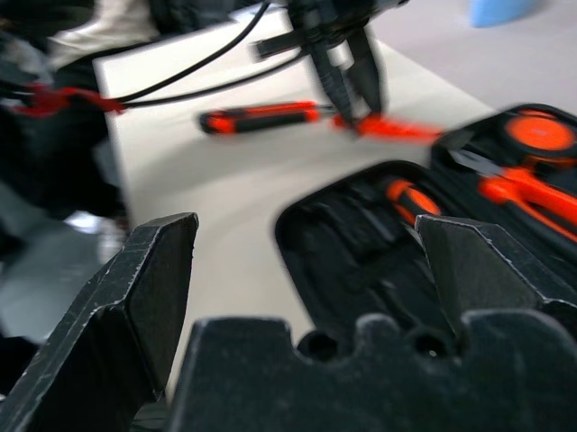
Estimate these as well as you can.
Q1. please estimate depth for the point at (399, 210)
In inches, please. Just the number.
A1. 10.7

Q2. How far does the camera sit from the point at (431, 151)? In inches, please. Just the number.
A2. 11.8

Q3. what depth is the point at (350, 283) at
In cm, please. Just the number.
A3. 24.1

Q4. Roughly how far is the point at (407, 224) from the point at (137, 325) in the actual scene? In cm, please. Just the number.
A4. 23.5

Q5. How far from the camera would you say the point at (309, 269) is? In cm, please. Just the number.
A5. 25.2

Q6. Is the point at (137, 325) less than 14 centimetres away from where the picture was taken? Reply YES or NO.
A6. YES

